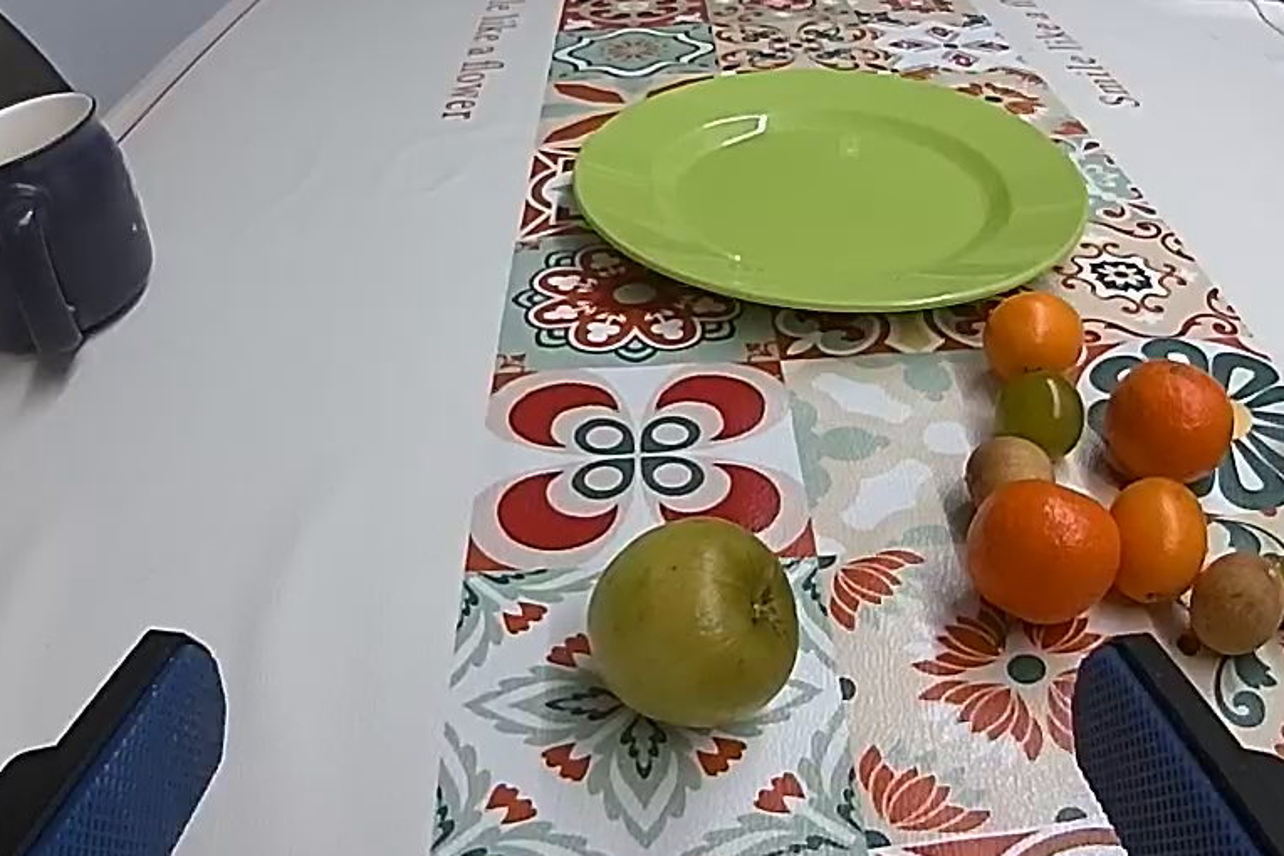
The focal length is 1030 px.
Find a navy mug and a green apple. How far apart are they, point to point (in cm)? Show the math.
Navy mug: at (49, 242), depth ≈ 36.0 cm
Green apple: at (692, 620), depth ≈ 21.9 cm
Difference in the image plane ≈ 26.8 cm
Depth difference = 36.0 − 21.9 = 14.1 cm
Straight-line distance = √(difference in the image plane² + depth difference²) = √(26.8² + 14.1²) = 30.3 cm
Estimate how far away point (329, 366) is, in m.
0.369
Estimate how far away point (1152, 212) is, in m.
0.441
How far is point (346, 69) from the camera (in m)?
0.630
